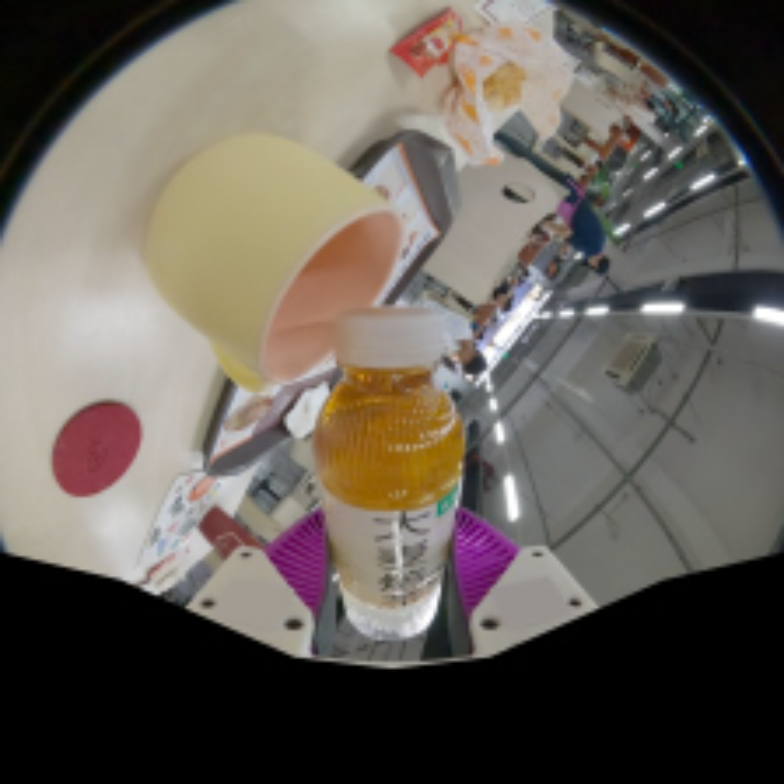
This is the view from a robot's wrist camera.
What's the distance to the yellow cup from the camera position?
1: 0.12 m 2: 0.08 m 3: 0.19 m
2
